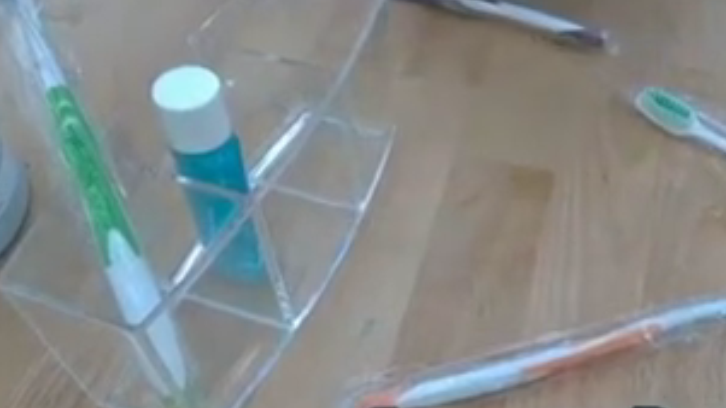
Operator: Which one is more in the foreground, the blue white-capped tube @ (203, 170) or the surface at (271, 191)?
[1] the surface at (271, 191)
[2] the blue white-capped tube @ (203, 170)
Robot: 2
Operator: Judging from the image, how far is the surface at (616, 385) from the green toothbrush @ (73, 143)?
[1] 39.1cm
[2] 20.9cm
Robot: 2
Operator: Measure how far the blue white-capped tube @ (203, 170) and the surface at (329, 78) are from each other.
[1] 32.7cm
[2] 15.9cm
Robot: 2
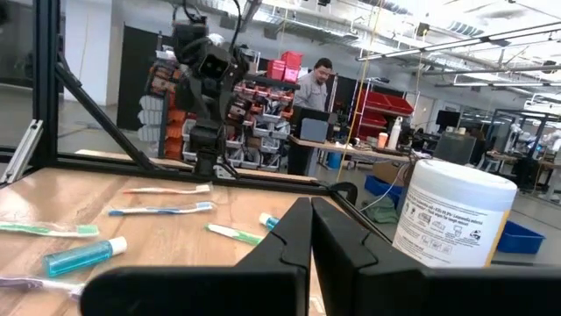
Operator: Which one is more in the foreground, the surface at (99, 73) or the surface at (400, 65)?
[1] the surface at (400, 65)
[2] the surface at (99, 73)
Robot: 2
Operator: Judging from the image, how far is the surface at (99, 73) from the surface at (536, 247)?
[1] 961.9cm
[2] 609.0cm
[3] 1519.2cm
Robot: 2
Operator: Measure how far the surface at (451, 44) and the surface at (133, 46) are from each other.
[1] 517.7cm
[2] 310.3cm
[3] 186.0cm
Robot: 1
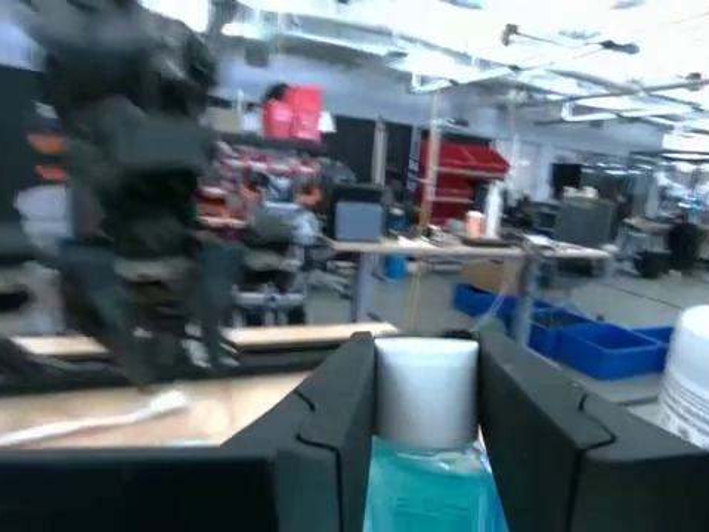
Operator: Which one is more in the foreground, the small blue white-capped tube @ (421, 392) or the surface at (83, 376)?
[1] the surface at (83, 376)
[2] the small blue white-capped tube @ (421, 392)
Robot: 2
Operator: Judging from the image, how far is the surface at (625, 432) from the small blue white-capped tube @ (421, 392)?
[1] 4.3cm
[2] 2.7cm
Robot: 1
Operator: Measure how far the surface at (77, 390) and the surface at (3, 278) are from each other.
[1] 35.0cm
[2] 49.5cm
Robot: 1
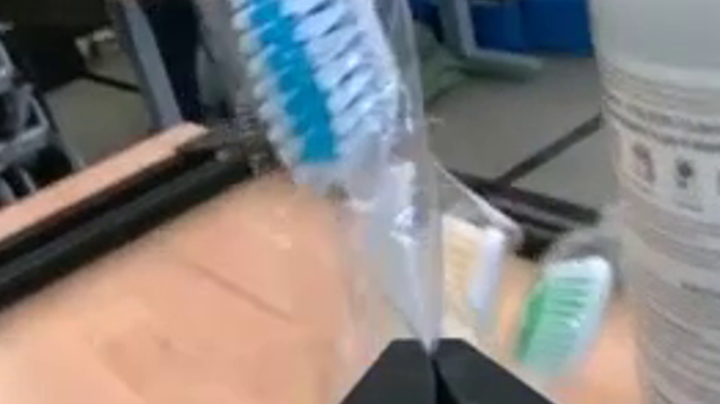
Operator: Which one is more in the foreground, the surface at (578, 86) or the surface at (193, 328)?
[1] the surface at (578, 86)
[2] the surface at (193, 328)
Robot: 2
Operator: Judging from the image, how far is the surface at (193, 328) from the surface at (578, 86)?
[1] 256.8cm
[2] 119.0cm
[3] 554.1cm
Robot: 1
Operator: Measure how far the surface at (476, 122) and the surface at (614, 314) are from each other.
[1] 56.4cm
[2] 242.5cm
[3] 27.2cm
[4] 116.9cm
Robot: 2
